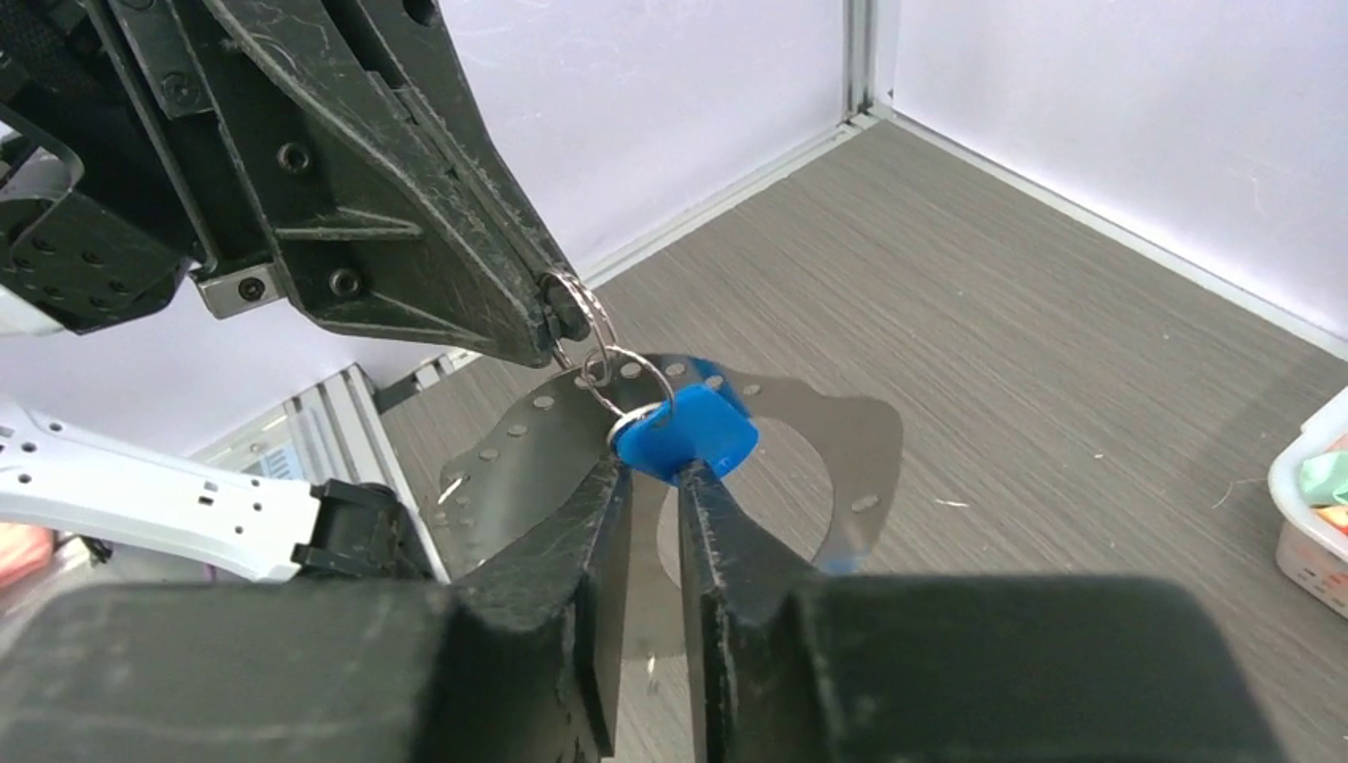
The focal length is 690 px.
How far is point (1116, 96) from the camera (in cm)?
63.5
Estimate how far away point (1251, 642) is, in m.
0.448
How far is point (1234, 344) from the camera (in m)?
0.581
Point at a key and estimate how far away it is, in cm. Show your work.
Location: (704, 433)
Endpoints: (644, 471), (736, 409)
Apparent span = sqrt((736 - 644)**2 + (471 - 409)**2) = 111 px
Actual span ~ 2.4 cm
Distance = focal length * actual span / apparent span = 690 * 2.4 / 111 = 14.9 cm
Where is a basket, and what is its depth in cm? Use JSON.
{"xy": [1312, 544], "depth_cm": 41.6}
